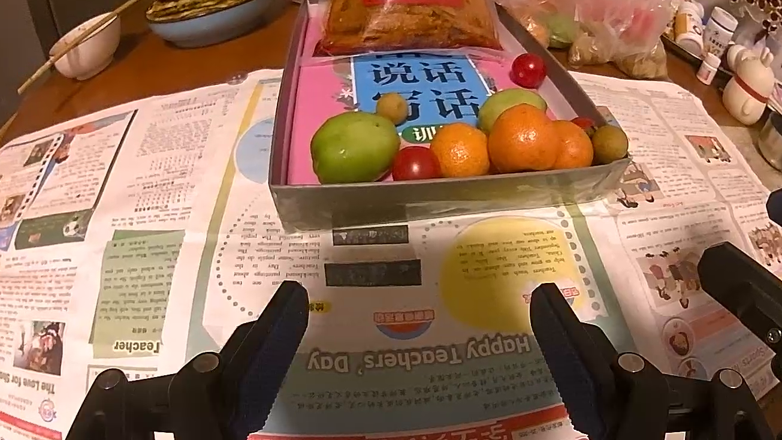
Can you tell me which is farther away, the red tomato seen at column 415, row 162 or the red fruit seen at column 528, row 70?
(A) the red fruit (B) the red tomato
A

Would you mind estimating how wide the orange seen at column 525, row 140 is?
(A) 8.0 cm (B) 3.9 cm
B

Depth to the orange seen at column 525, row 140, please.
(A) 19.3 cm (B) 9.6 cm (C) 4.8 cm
A

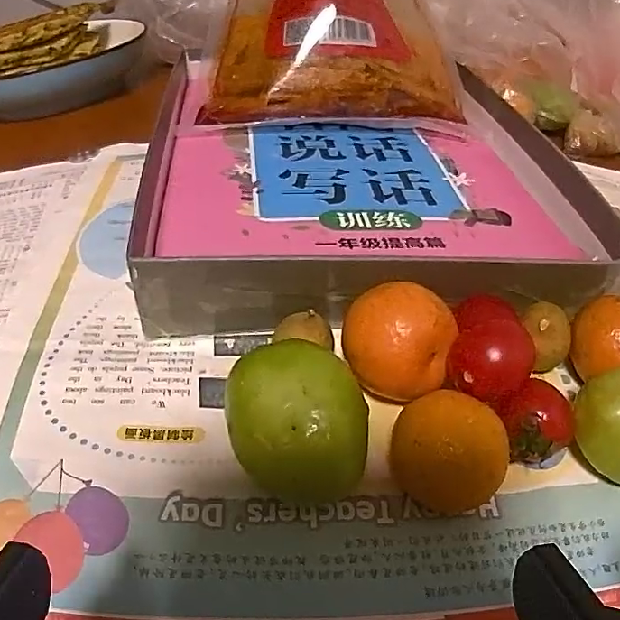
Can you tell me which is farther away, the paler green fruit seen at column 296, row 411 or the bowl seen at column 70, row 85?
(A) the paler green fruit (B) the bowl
B

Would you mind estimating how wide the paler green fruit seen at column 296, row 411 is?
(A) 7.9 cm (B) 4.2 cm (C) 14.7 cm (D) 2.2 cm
B

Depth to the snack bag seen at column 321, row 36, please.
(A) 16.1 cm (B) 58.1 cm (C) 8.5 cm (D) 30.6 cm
D

